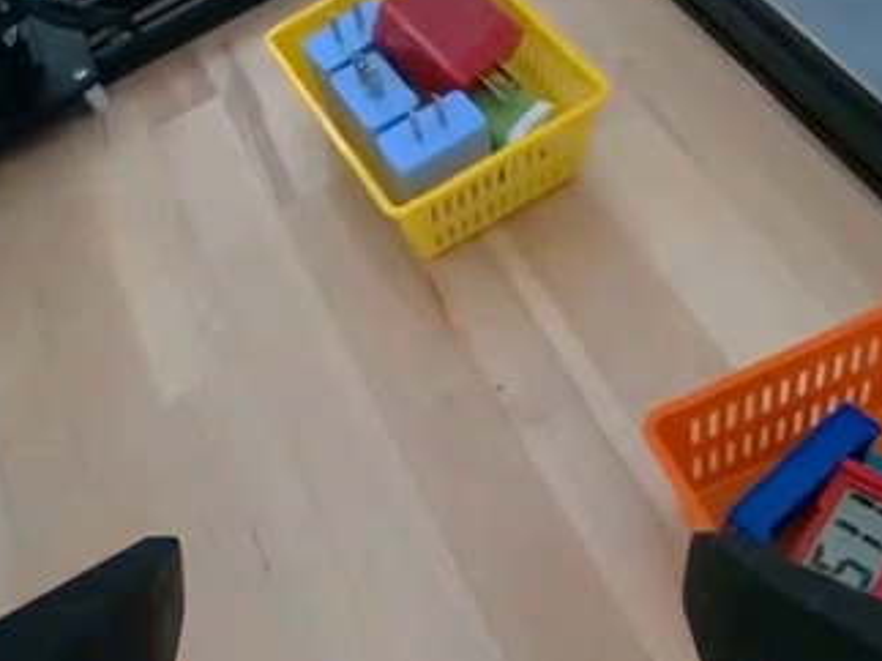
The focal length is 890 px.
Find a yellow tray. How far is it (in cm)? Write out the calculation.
Pixel: (479, 198)
Edge pixels: (345, 155), (543, 19)
Size in the image = sqrt((543 - 345)**2 + (155 - 19)**2) = 240 px
Physical size ~ 11.3 cm
Distance from the camera = focal length * physical size / size in the image = 890 * 11.3 / 240 = 41.9 cm
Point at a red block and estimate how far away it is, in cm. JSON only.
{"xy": [449, 34], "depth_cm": 40.9}
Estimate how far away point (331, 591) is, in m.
0.374
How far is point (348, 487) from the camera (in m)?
0.394
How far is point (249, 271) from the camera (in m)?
0.465
